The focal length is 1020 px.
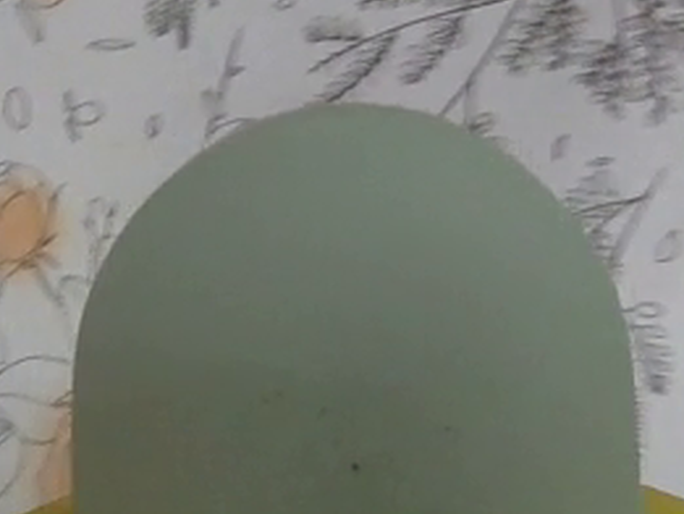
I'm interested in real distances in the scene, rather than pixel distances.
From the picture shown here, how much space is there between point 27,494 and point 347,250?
0.138m

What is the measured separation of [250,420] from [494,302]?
0.061 feet

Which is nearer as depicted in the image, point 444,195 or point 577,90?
point 444,195

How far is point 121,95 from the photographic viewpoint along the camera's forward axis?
0.199m

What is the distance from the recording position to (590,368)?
0.073 m

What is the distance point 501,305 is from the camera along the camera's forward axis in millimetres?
72

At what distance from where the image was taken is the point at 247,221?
0.071 metres

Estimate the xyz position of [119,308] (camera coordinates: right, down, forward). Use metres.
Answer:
(-0.016, 0.003, 0.072)

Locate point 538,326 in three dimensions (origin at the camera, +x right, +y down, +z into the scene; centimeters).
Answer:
(1.4, 0.5, 7.2)

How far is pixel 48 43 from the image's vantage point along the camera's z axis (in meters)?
0.201

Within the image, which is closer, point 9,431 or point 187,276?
point 187,276

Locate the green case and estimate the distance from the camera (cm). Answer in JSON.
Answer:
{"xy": [355, 465], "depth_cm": 6.9}

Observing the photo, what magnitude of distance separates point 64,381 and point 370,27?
8.9cm

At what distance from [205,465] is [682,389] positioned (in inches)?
5.36

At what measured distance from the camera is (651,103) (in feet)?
0.636

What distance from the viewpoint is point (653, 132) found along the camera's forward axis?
0.633ft

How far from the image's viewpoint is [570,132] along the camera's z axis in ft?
0.636
